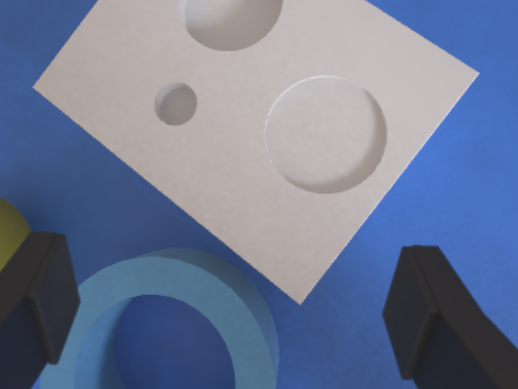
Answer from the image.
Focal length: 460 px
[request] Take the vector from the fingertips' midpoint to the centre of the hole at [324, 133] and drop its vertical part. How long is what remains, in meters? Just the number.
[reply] 0.052
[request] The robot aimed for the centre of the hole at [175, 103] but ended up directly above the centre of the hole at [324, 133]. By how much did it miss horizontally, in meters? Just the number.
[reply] 0.068
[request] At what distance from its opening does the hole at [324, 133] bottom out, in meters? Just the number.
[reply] 0.003
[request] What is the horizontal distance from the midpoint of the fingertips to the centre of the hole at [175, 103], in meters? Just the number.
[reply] 0.073
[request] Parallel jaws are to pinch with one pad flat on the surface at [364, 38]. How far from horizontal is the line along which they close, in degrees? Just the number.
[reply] 90
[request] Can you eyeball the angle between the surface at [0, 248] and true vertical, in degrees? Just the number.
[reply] 24
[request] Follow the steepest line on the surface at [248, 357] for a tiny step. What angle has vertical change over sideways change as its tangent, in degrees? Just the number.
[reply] 0
